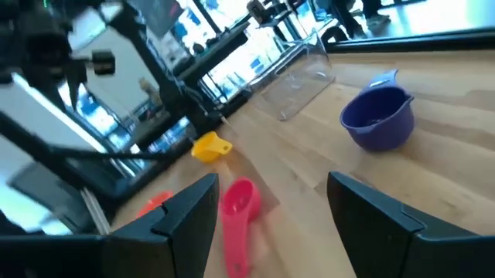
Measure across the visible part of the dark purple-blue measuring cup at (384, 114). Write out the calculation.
Real span ≈ 8.0 cm
Endpoints: (362, 91), (407, 138)
Span in pixels = sqrt((407 - 362)^2 + (138 - 91)^2) = 65 px
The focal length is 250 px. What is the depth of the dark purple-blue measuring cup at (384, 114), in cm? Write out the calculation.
Depth = focal length * real span / span in pixels = 250 * 8.0 / 65 = 30.8 cm
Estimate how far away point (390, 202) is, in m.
0.076
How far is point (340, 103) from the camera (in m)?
0.428
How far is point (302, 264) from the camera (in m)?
0.250
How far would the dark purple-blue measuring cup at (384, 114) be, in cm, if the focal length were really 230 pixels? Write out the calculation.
Depth = focal length * real span / span in pixels = 230 * 8.0 / 65 = 28.3 cm
